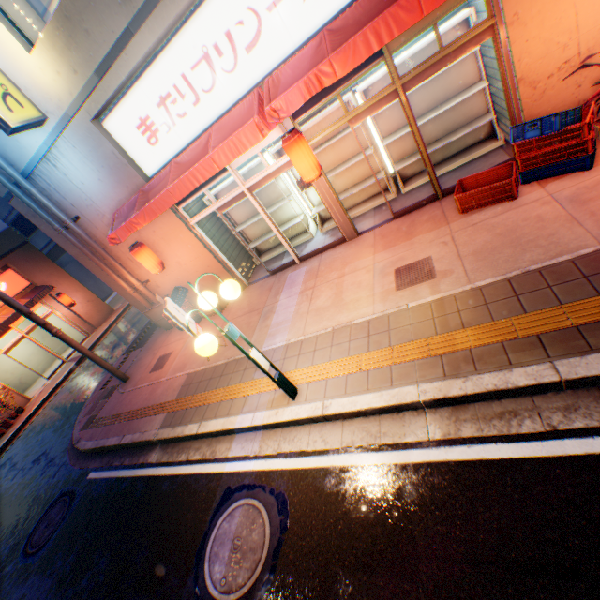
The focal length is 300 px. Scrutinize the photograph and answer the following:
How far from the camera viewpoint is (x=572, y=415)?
287 cm

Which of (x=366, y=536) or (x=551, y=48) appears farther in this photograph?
(x=551, y=48)

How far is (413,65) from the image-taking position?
6.50m

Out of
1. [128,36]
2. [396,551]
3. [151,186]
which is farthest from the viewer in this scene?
[151,186]

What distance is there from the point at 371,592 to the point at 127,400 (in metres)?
7.82

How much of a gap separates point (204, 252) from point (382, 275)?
5.22 metres

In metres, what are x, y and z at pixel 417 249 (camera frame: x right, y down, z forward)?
(2.26, -0.96, 5.76)

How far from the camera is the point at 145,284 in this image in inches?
380

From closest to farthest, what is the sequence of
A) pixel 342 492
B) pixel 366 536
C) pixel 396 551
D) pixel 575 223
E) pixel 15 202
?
pixel 396 551 < pixel 366 536 < pixel 342 492 < pixel 575 223 < pixel 15 202

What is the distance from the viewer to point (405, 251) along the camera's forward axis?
594 cm

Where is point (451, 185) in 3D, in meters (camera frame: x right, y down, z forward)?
(3.41, -2.59, 6.75)

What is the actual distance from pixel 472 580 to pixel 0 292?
10.6 meters

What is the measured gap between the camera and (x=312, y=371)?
5.00m

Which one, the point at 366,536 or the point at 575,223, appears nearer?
the point at 366,536

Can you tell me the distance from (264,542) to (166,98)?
804cm

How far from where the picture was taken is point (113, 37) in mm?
5574

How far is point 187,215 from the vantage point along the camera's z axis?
8180 mm

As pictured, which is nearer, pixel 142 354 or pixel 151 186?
pixel 151 186

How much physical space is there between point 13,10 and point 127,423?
9.11 metres

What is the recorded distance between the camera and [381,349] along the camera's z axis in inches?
178

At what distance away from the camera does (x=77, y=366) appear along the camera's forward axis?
50.0 feet

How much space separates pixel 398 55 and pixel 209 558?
9.67 m

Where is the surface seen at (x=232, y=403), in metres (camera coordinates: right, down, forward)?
(-1.26, 1.94, 5.62)
